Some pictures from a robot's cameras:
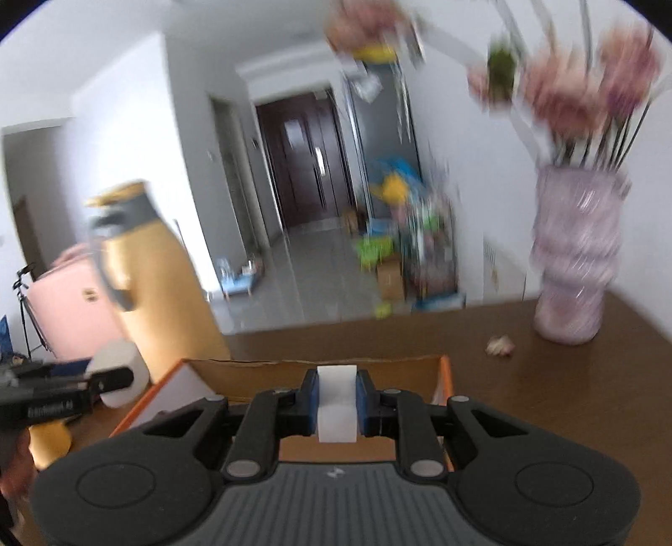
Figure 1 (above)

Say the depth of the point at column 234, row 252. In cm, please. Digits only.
317
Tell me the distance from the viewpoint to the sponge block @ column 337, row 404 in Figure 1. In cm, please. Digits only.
12
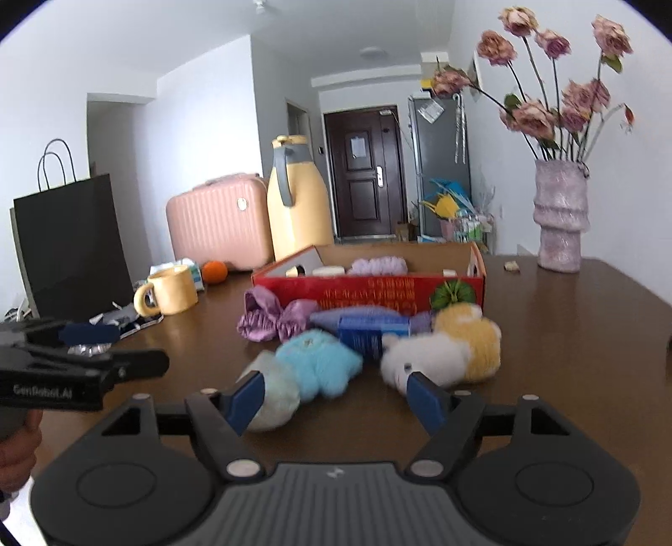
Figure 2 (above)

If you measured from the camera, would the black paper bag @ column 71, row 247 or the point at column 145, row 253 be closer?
black paper bag @ column 71, row 247
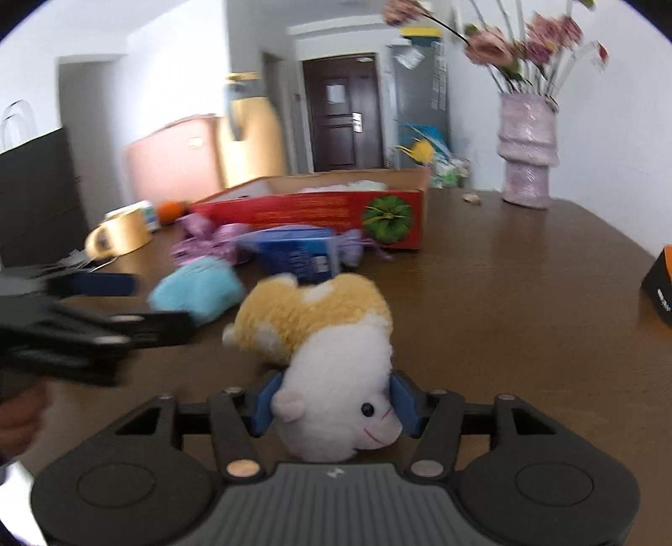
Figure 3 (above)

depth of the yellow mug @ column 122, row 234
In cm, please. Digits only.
48
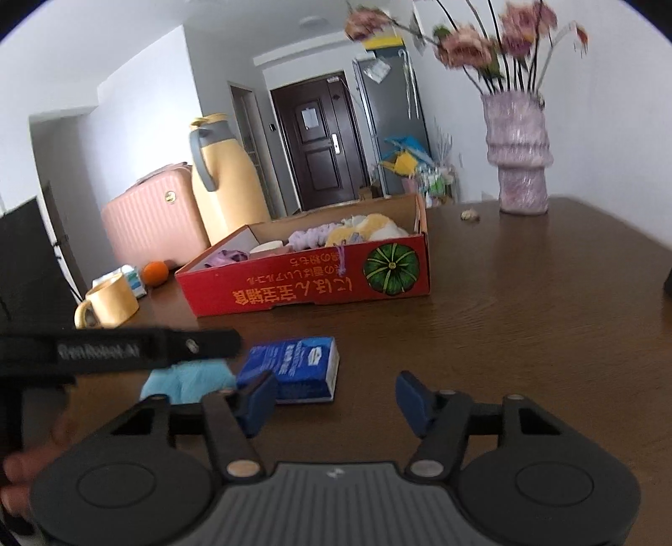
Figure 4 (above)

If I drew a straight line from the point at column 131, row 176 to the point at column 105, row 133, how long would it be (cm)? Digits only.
69
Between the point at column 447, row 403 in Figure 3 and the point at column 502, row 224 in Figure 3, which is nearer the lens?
point at column 447, row 403 in Figure 3
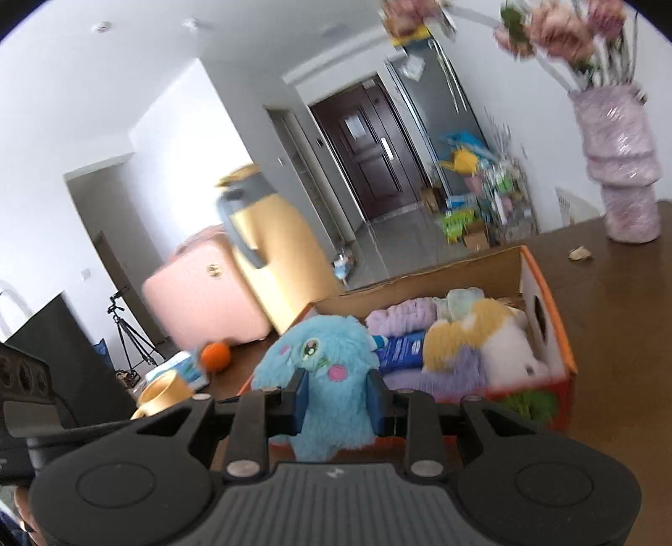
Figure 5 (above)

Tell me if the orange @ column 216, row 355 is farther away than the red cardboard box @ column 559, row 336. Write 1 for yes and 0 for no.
1
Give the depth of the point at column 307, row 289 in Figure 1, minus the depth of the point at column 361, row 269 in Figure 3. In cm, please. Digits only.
234
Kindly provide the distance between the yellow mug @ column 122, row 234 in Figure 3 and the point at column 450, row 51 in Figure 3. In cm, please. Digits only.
273
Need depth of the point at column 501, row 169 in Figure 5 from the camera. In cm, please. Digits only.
155
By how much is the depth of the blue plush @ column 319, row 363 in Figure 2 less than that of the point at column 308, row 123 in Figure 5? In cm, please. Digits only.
365
